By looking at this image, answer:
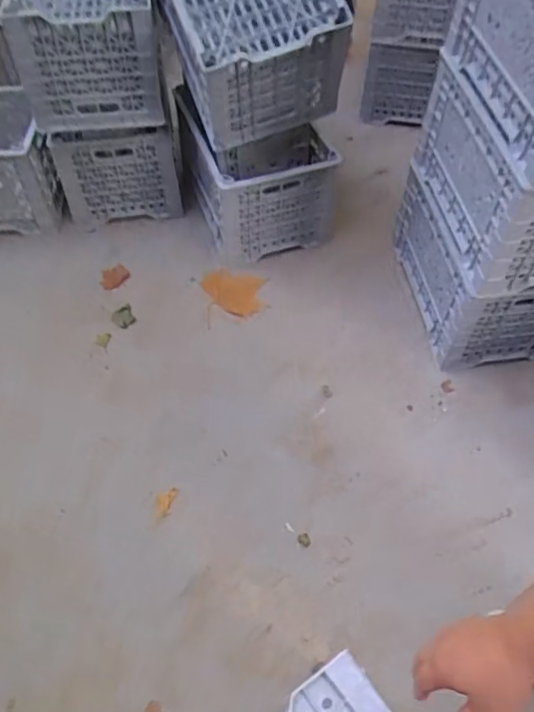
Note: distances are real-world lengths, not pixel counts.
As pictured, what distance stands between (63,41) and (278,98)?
0.425 m

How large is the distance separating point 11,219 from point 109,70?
18.62 inches

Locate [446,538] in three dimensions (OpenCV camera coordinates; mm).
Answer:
(323, 329, 1028)

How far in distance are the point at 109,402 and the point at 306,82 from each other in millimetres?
739

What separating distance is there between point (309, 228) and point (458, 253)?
422 mm

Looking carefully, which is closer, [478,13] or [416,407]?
[478,13]

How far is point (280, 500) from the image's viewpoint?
3.465 ft

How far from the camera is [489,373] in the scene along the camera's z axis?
1.221 metres

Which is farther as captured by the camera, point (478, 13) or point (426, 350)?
point (426, 350)

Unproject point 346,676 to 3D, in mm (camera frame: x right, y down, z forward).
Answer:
(91, 369, 645)

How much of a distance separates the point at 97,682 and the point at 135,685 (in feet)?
0.201

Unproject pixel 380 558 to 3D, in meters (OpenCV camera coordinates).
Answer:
(0.199, 0.358, 1.004)

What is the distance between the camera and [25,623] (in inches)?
36.19

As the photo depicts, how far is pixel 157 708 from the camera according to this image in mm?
854

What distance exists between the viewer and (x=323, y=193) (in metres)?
1.352

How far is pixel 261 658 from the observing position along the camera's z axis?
2.931 feet

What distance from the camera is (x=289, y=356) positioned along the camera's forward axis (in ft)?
4.078

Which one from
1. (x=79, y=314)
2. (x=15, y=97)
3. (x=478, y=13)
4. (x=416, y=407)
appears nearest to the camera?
(x=478, y=13)

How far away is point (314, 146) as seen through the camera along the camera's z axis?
4.474ft

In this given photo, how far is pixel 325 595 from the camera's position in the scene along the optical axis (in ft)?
3.151

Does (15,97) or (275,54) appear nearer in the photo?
(275,54)

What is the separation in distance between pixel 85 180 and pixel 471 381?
39.50 inches

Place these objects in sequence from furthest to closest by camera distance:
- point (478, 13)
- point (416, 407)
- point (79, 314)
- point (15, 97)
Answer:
1. point (15, 97)
2. point (79, 314)
3. point (416, 407)
4. point (478, 13)
